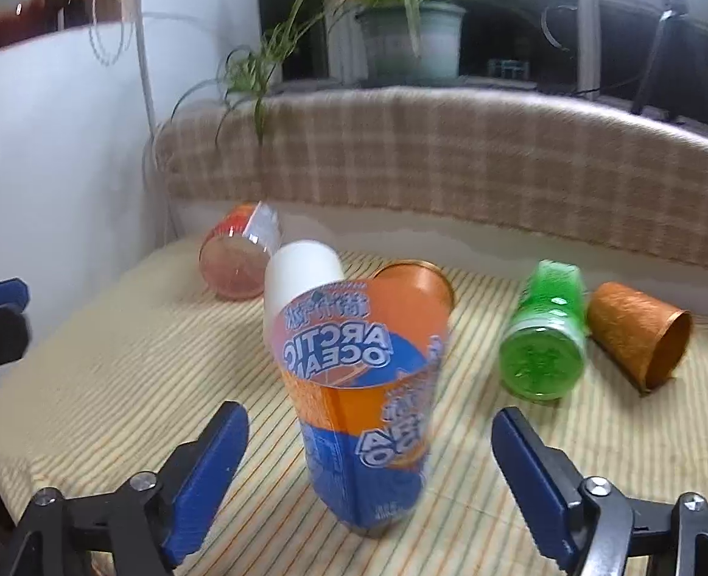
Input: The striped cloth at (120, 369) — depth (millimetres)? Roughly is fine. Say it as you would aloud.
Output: three hundred eight millimetres
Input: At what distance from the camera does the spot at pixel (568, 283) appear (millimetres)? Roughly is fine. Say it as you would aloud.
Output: two hundred seventy millimetres
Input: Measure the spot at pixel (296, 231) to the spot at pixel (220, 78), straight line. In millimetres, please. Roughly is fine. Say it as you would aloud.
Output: three hundred ninety-six millimetres
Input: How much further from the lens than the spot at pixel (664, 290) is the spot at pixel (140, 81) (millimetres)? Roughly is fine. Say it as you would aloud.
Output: one hundred seventy-four millimetres
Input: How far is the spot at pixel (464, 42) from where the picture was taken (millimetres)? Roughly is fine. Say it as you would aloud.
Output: nine hundred sixteen millimetres
